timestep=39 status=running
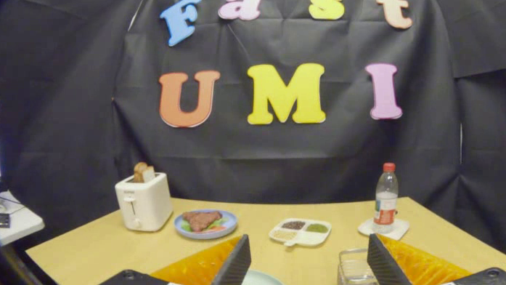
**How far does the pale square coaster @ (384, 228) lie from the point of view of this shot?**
527 mm

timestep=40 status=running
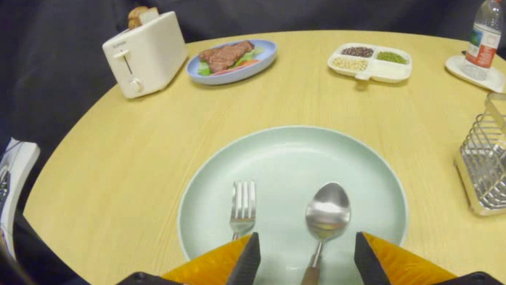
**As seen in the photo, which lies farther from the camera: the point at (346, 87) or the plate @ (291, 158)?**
The point at (346, 87)

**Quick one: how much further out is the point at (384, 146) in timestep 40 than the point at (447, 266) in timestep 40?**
126 mm

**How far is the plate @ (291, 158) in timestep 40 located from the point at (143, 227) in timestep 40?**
204 mm

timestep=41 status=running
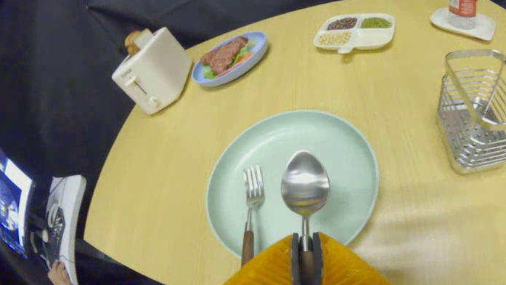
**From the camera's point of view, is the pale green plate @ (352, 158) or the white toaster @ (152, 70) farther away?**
The white toaster

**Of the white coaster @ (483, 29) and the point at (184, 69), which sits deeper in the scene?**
The point at (184, 69)

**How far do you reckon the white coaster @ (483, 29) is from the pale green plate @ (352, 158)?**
428 mm

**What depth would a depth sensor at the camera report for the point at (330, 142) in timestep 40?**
242 mm

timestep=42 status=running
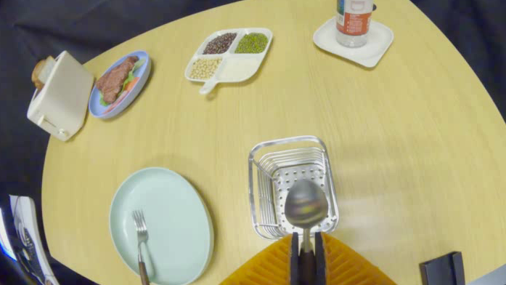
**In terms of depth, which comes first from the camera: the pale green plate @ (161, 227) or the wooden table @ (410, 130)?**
The wooden table

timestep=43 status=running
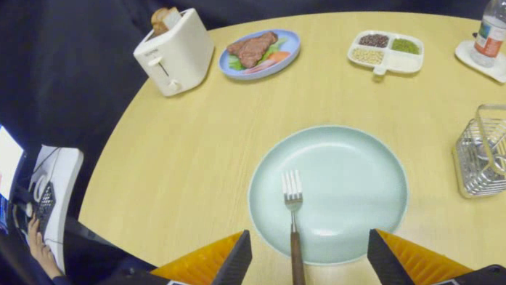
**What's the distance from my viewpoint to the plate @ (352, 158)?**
300 mm

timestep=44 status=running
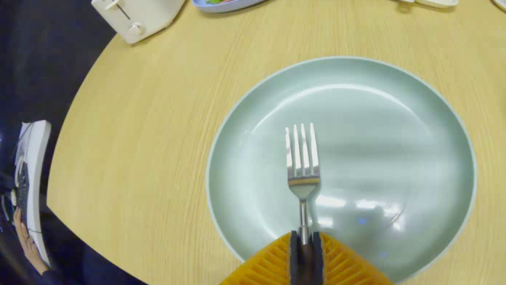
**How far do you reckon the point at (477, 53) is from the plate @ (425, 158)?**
193 mm

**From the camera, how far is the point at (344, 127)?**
181 mm

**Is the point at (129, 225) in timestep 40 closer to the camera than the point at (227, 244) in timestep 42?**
Yes

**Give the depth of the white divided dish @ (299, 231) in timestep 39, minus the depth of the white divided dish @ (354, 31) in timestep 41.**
224 mm

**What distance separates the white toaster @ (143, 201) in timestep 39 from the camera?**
605 mm

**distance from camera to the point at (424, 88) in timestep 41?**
256 mm

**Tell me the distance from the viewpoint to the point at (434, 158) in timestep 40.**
212 mm

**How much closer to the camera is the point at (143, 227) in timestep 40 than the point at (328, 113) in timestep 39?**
768 mm

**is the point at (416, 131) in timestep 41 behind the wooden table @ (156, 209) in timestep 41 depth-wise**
No

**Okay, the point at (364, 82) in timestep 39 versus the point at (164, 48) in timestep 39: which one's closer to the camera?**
The point at (364, 82) in timestep 39

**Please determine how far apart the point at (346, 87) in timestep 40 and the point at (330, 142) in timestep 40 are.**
174 mm

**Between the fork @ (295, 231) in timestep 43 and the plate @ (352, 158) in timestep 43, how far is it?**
138 mm

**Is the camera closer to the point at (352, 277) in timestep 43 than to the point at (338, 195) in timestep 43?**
Yes

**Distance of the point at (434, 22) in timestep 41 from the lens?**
305 mm

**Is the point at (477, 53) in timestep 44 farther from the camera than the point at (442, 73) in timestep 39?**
No

